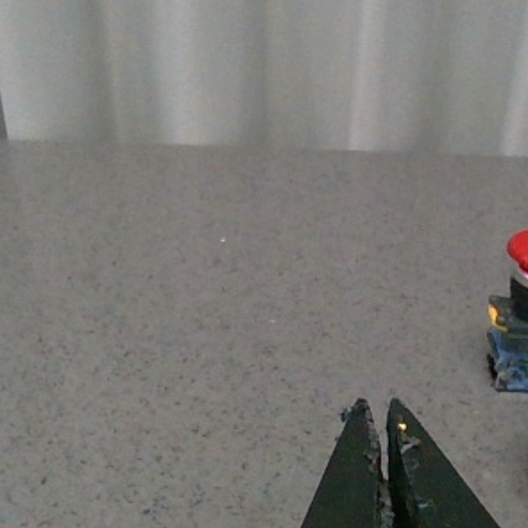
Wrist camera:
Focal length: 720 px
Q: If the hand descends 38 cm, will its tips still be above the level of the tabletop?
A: no
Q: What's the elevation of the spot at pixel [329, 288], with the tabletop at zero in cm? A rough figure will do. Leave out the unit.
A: 0
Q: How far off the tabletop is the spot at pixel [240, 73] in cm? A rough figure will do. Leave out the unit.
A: 7
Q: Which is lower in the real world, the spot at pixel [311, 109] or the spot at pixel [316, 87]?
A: spot at pixel [311, 109]
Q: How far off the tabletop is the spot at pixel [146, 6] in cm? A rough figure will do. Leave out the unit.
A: 12
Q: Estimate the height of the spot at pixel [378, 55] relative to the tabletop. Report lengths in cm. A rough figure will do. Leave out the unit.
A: 9
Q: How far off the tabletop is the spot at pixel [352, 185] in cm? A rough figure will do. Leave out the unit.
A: 0
